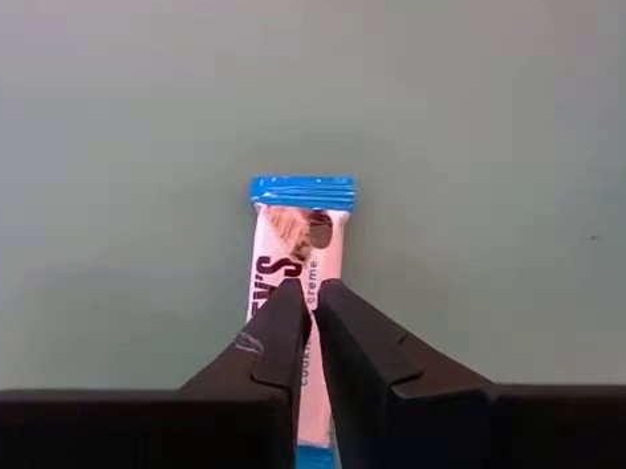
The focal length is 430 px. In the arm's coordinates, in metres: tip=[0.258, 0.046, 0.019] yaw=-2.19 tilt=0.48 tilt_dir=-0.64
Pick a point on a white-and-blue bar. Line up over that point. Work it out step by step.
White-and-blue bar: pixel (303, 231)
Going straight down, the gripper lands at: (307, 298)
Gap right in the image ≈ -0.003 m
Gap up in the image ≈ 0.021 m
Image right, in the arm's axes = (cos(yaw), sin(yaw)) = (cos(-2.19), sin(-2.19)) = (-0.580, -0.814)
Image up, in the arm's axes = (-sin(yaw), cos(yaw)) = (0.814, -0.580)
Move = gap right × image right + gap up × image up = -0.003 × (-0.580, -0.814) + 0.021 × (0.814, -0.580) = (0.019, -0.010) m
New position = tip + move = (0.258, 0.046) + (0.019, -0.010) = (0.277, 0.036) m
Length of the move = √(0.019² + (-0.010)²) = 0.021 m
Lined up before moving (within 0.02 m)? 0.021 ≥ 0.02, so no
